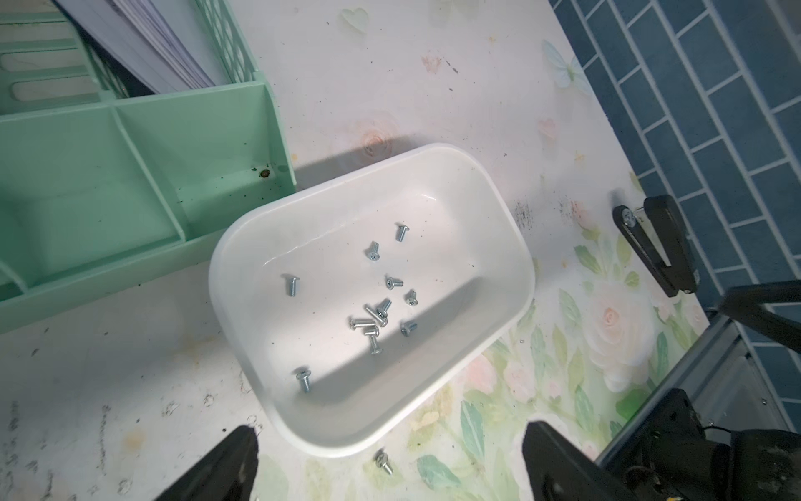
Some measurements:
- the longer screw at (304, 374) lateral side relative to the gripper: left
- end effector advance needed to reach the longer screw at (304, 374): 10.4 centimeters
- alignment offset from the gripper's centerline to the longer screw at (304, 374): left: 7.1 centimeters and down: 8.8 centimeters
